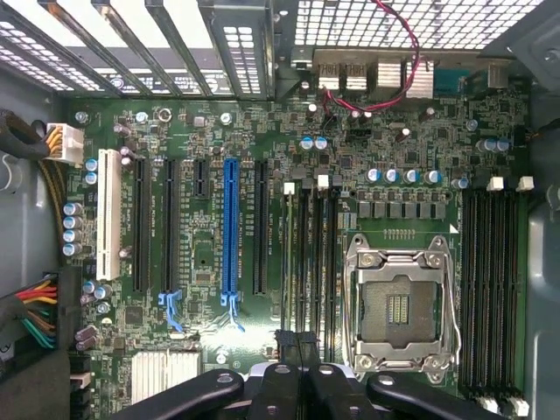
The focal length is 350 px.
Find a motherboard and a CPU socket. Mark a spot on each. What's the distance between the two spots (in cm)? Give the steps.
Motherboard: pixel (251, 219), depth ≈ 23.9 cm
CPU socket: pixel (399, 319), depth ≈ 23.7 cm
Offset in the image plane ≈ 12.4 cm
Depth offset = 23.9 - 23.7 = 0.2 cm
Straight-line distance = √(offset in the image plane² + depth offset²) = √(12.4² + 0.2²) = 12.4 cm
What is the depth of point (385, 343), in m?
0.235
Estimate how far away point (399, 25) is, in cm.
17.9
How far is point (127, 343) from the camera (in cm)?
23.9
